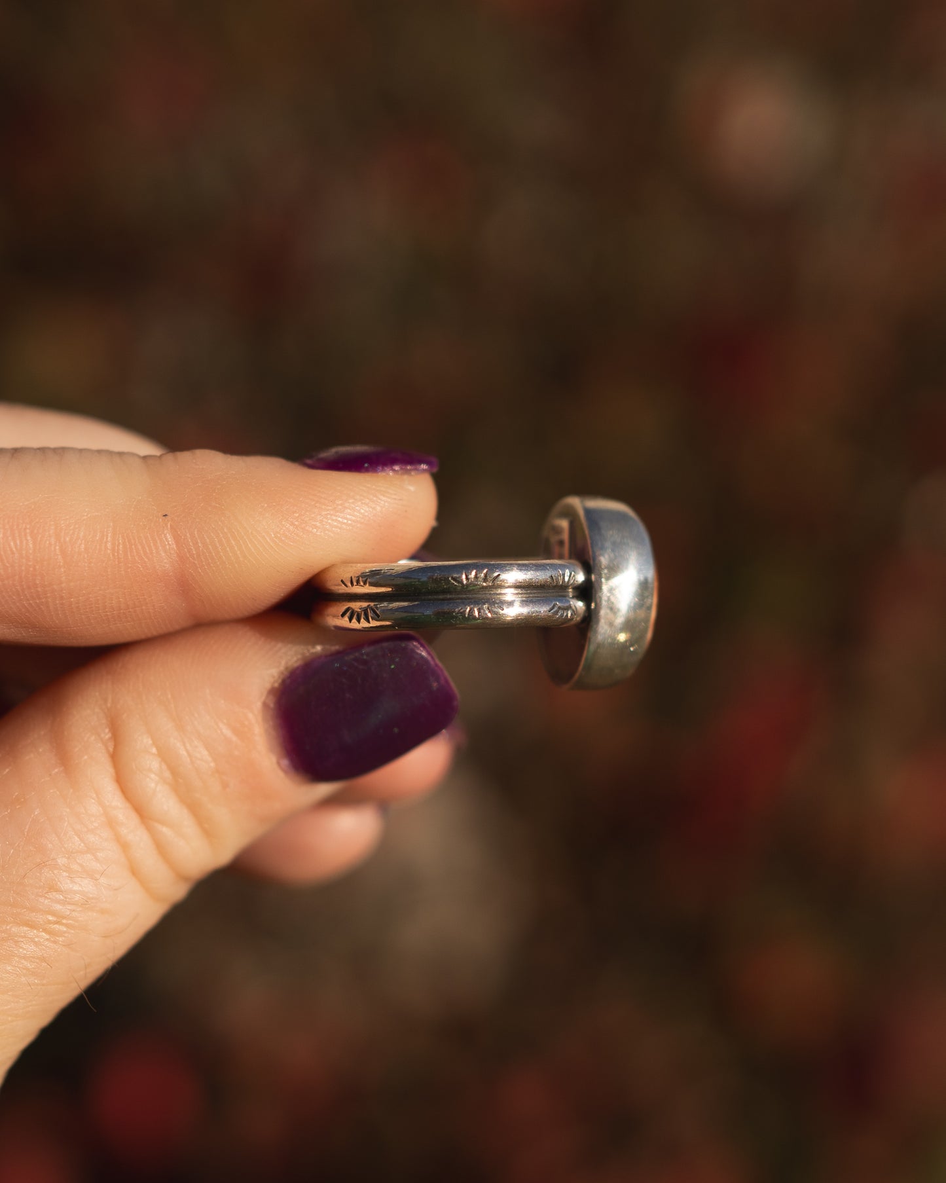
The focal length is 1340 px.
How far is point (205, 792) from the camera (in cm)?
10.7
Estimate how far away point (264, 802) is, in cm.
10.9
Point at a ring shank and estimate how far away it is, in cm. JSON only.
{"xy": [450, 613], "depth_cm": 10.2}
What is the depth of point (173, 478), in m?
0.108
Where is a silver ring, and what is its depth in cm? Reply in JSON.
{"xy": [523, 592], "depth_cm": 10.4}
